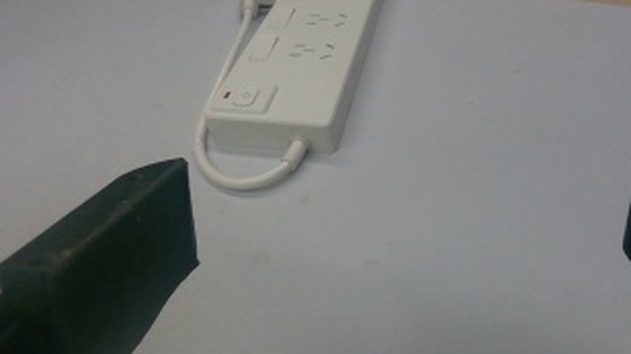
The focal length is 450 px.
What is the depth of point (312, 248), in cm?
24.0
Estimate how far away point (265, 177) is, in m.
0.266
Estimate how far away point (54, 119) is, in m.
0.332
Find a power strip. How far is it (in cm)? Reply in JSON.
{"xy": [281, 101], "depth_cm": 29.0}
